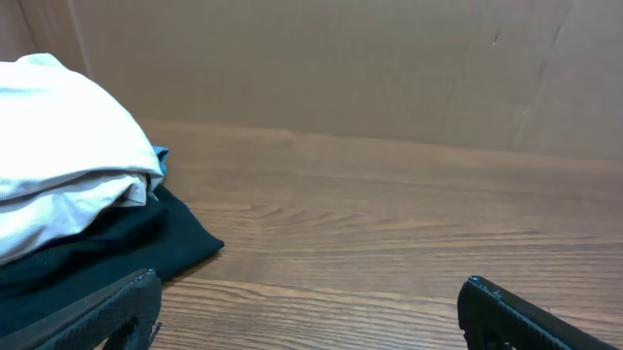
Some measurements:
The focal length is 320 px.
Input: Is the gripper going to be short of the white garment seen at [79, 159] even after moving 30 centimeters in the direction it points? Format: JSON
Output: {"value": false}
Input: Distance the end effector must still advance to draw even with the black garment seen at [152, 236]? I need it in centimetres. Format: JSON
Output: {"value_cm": 16.6}
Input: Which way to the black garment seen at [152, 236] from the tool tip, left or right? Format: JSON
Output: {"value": "left"}
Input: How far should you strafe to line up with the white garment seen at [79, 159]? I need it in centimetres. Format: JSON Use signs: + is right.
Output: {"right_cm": -17.9}
